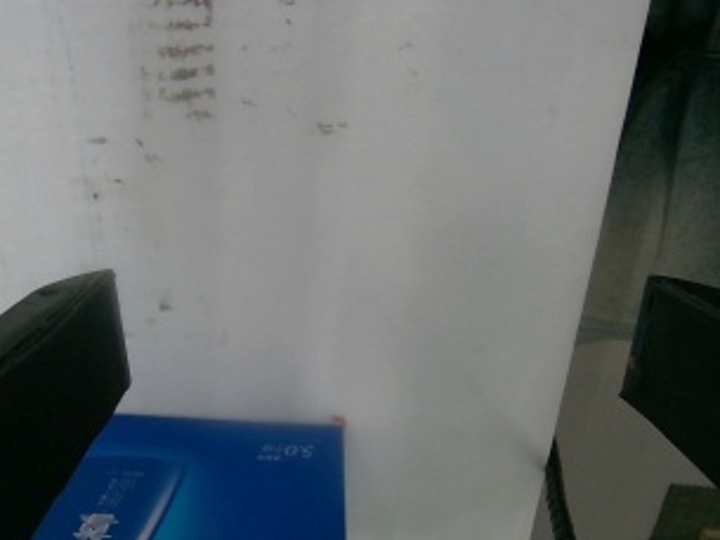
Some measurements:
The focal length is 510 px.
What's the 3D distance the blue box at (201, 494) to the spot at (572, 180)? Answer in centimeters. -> About 27.0 cm, straight-line.
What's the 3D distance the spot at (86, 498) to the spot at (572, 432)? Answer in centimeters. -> About 115.2 cm, straight-line.
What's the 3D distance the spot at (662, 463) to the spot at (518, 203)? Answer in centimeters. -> About 123.4 cm, straight-line.
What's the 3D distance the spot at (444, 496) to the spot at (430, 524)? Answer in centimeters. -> About 2.8 cm, straight-line.
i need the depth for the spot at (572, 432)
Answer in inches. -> Close to 47.0 in.
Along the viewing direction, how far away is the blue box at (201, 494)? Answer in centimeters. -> About 27.4 cm.
